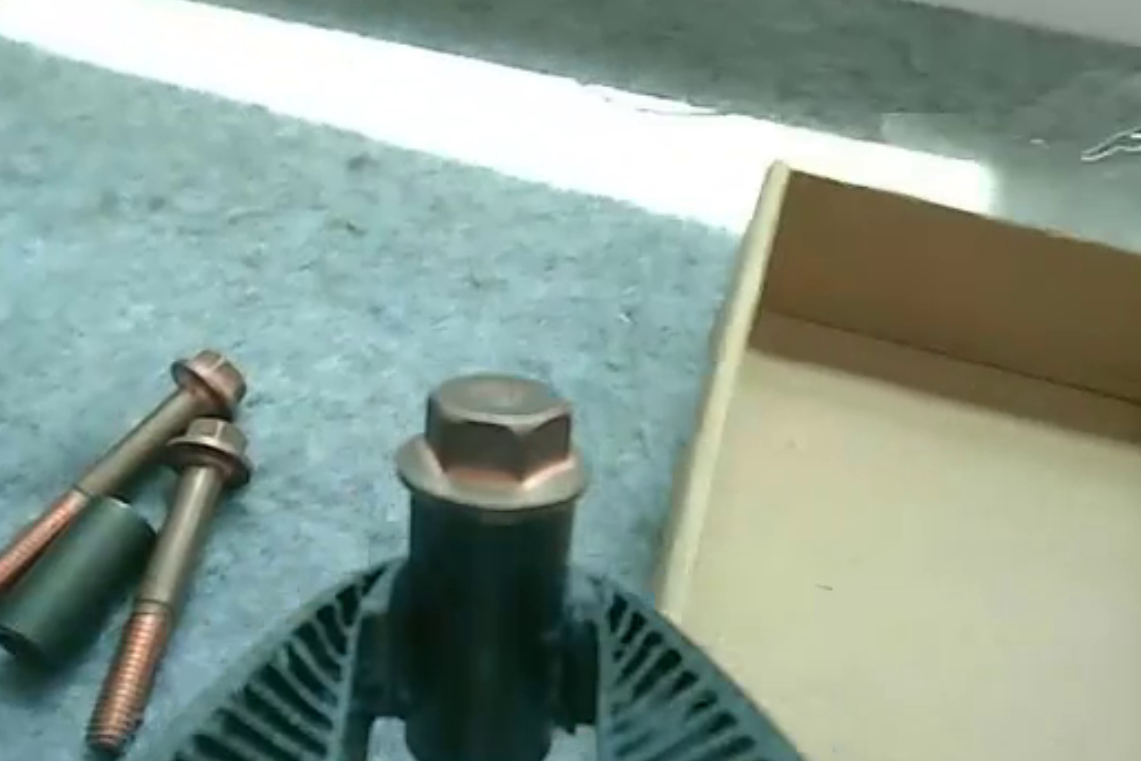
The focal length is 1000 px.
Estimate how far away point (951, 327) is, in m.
0.277
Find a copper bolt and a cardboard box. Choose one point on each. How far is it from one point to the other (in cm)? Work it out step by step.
Copper bolt: at (209, 453), depth ≈ 23.0 cm
Cardboard box: at (944, 551), depth ≈ 24.4 cm
Offset across the image ≈ 17.6 cm
Depth offset = 24.4 − 23.0 = 1.4 cm
Total distance = √(offset across the image² + depth offset²) = √(17.6² + 1.4²) = 17.7 cm
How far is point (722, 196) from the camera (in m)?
0.327
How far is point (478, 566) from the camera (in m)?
0.106
